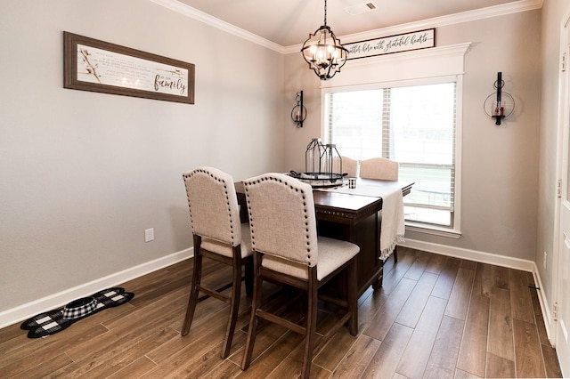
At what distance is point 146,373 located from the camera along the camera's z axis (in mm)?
1834

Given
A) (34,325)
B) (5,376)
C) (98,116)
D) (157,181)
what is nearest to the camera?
(5,376)

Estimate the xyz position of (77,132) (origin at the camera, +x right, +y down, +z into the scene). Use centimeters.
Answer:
(-163, -45, 260)

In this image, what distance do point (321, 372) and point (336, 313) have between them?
2.07 ft

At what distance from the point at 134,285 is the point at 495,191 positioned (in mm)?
3630

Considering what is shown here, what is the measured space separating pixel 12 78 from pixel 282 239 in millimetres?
2148

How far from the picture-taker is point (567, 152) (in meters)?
1.87

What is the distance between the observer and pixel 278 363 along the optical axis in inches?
75.6

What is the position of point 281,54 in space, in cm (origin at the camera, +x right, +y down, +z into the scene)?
(-4, -194, 478)

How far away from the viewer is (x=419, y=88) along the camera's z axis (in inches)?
151

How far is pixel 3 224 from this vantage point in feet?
7.44

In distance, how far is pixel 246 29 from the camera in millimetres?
4027

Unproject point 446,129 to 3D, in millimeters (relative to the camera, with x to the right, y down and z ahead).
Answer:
(1800, -669, 3697)

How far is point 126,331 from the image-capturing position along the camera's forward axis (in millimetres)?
2242

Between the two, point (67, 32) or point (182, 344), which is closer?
point (182, 344)

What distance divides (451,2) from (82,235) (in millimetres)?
3949

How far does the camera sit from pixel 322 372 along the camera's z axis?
1.85 m

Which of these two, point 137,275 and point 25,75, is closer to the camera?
point 25,75

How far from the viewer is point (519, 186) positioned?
10.8ft

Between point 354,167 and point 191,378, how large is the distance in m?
2.73

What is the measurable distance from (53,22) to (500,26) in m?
3.93

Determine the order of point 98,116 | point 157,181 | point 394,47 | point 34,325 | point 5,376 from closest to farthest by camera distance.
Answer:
point 5,376 < point 34,325 < point 98,116 < point 157,181 < point 394,47

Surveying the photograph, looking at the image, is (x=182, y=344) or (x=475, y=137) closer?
(x=182, y=344)
